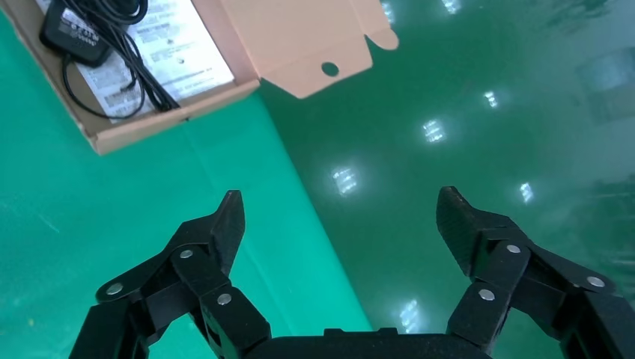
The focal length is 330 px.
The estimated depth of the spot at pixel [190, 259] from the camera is 99 millimetres.
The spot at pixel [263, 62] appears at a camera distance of 435 millimetres.
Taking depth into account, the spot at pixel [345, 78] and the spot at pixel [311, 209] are 216 millimetres apart.
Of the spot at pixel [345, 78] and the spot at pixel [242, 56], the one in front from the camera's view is the spot at pixel [242, 56].
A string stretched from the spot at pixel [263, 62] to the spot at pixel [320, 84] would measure 92 millimetres.
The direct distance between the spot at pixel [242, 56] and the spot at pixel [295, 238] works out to 240 millimetres.
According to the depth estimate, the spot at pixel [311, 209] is 447 millimetres from the camera.
